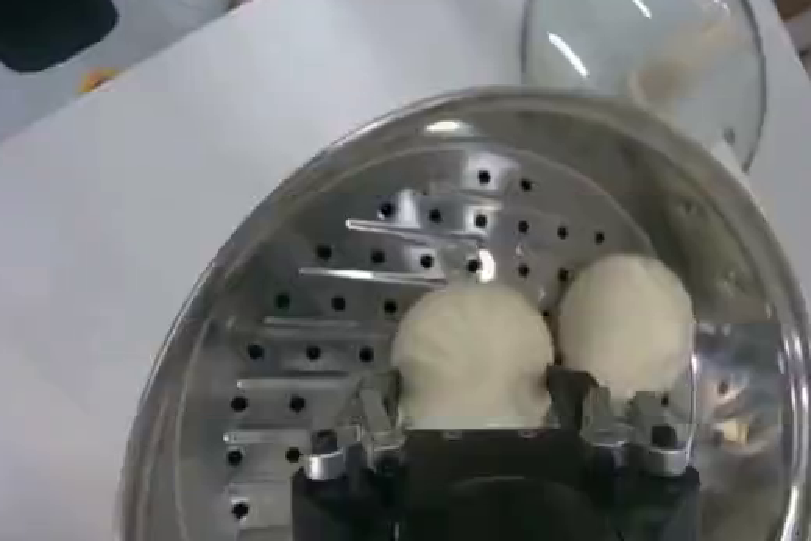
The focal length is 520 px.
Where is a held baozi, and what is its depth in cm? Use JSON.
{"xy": [471, 345], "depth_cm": 19.0}
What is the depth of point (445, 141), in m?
0.256
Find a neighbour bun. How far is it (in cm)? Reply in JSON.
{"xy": [624, 320], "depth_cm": 25.2}
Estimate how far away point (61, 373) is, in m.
0.322
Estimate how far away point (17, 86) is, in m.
0.802
